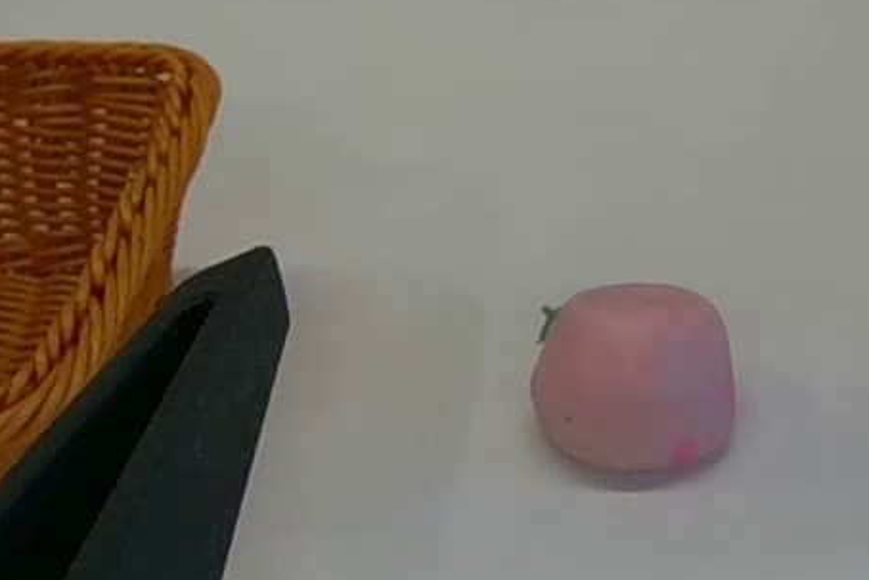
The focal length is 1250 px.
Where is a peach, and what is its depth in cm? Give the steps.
Pixel: (630, 376)
Endpoints: (531, 383), (735, 383)
Size in pixels = 735 - 531 = 204 px
Real size ≈ 6.5 cm
Distance = focal length × real size / size in pixels = 1250 × 6.5 / 204 = 39.8 cm
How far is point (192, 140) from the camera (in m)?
0.42
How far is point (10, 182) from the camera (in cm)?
46.1
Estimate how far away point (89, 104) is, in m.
0.45
